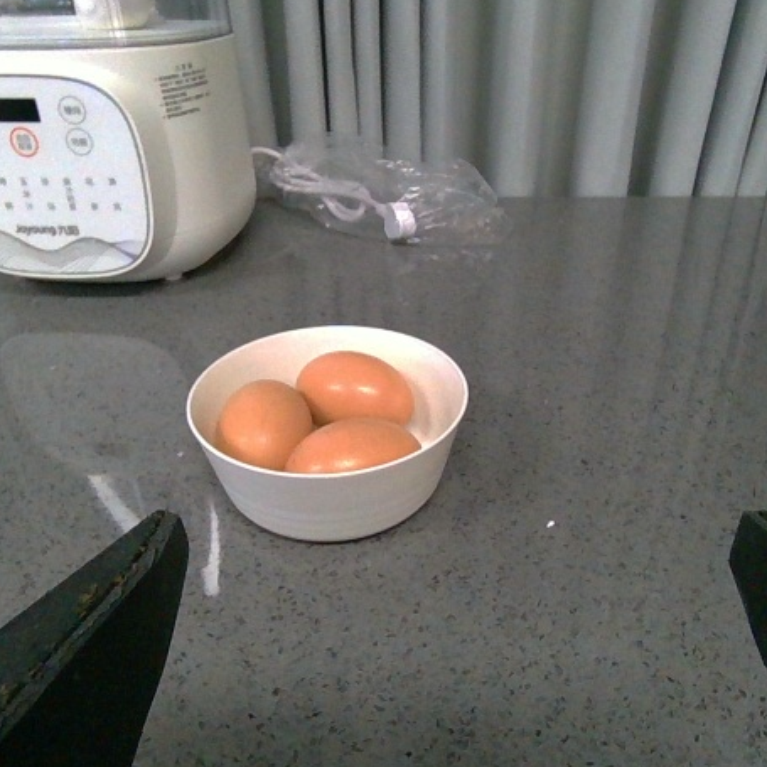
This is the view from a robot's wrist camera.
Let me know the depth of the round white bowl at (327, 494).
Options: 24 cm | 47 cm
24 cm
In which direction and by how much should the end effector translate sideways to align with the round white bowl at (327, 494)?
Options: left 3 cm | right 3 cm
left 3 cm
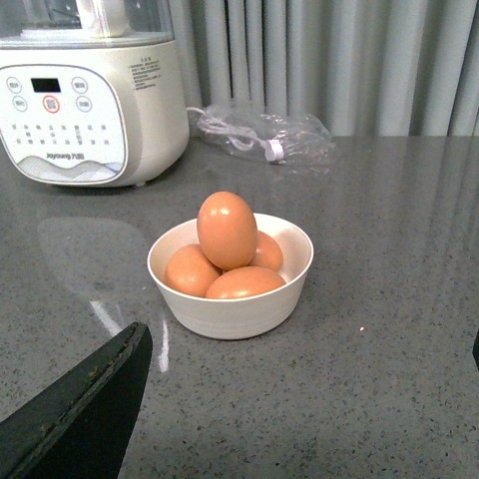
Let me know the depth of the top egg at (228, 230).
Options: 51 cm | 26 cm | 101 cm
26 cm
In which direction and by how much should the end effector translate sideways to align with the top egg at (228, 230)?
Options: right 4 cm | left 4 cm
left 4 cm
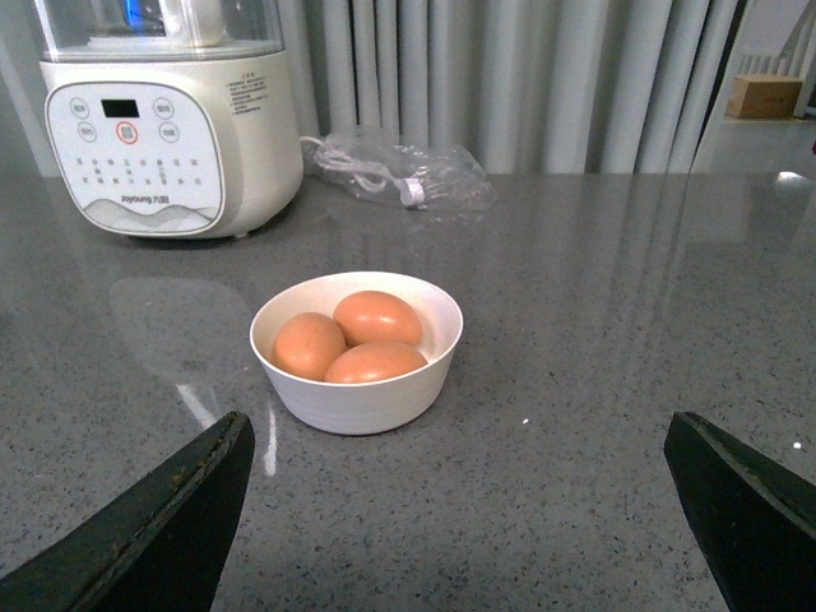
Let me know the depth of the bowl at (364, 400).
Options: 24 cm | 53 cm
24 cm
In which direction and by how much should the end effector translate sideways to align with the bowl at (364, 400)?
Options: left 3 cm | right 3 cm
left 3 cm
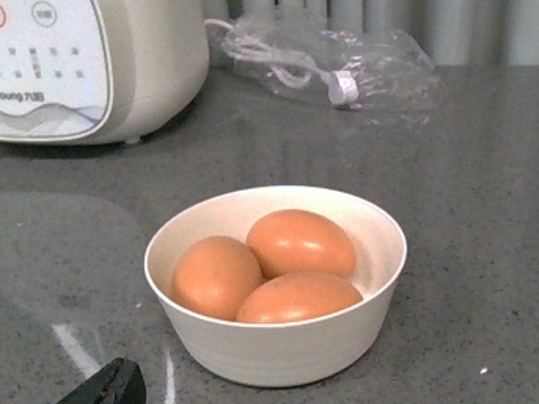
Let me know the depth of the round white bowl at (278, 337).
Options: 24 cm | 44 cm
24 cm
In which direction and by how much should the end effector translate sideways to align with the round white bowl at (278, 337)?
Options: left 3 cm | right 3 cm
left 3 cm
